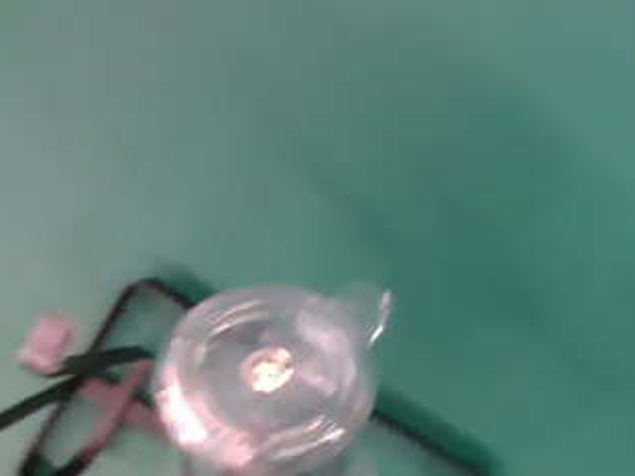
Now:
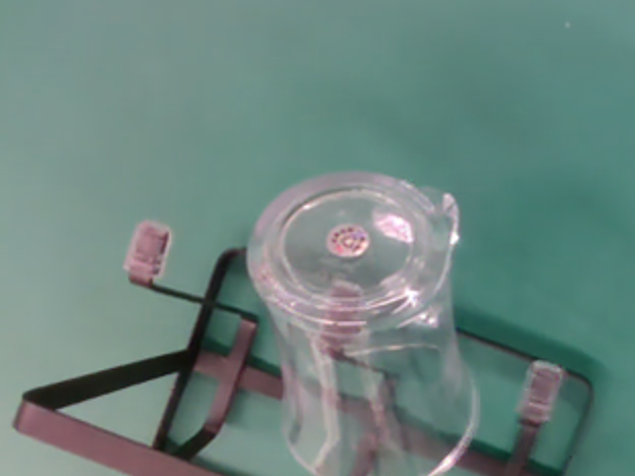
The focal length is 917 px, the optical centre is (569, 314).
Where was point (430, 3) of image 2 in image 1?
[400, 69]
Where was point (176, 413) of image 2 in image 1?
[50, 433]
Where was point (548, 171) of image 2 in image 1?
[489, 266]
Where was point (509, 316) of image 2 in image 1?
[421, 400]
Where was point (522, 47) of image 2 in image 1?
[487, 137]
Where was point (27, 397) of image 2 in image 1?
out of view
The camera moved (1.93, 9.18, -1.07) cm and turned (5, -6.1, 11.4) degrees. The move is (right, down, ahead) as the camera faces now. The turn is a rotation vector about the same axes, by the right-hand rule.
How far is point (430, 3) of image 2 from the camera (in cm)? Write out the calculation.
Same point in image 1: (400, 69)
Lens distortion: small
Corrected for the turn = (400, 69) rotated by (-5, 6.1, -11.4) degrees = (465, 183)
Parallax in y = 183 - 3 = 180 px
Pixels from centre = 183 - 314 = -131 px
Depth = (focal length · move down - pixels from centre · move ahead) / parallax = (917 · 9.18 - (-131) · (-1.07)) / 180 = (8418.06 - 140.17) / 180 = 8277.89 / 180 = 46.0 cm
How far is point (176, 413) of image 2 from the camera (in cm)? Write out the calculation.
Same point in image 1: (50, 433)
Lens distortion: small
Corrected for the turn = (50, 433) rotated by (-5, 6.1, -11.4) degrees = (203, 595)
Parallax in y = 595 - 413 = 182 px
Pixels from centre = 595 - 314 = 281 px
Depth = (focal length · move down - pixels from centre · move ahead) / parallax = (917 · 9.18 - 281 · (-1.07)) / 182 = (8418.06 - (-300.67)) / 182 = 8718.73 / 182 = 47.9 cm
